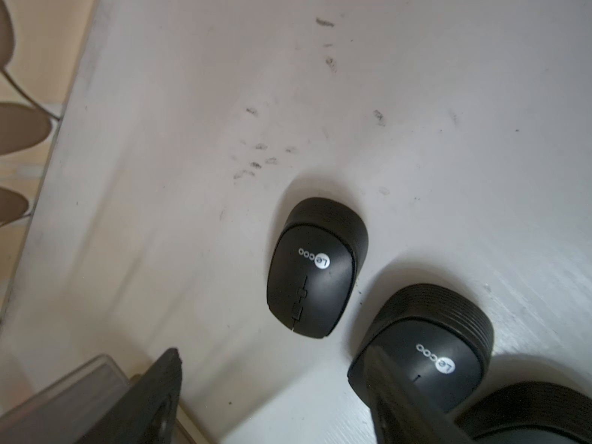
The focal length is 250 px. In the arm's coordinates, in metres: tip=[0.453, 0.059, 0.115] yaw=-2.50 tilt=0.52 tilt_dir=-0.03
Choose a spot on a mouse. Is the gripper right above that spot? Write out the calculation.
Mouse: at (317, 269)
Where the gripper would land: (317, 287)
Error right in the image ≈ 0.000 m
Error up in the image ≈ 0.013 m
Image right, in the arm's axes = (cos(yaw), sin(yaw)) = (cos(-2.50), sin(-2.50)) = (-0.801, -0.598)
Image up, in the arm's axes = (-sin(yaw), cos(yaw)) = (0.598, -0.801)
Move = error right × image right + error up × image up = 0.000 × (-0.801, -0.598) + 0.013 × (0.598, -0.801) = (0.008, -0.010) m
Goal = tip + move = (0.453, 0.059) + (0.008, -0.010) = (0.461, 0.049) m
Length of the move = √(0.008² + (-0.010)²) = 0.013 m
Lined up (within 0.02 m)? 0.013 < 0.02, so yes
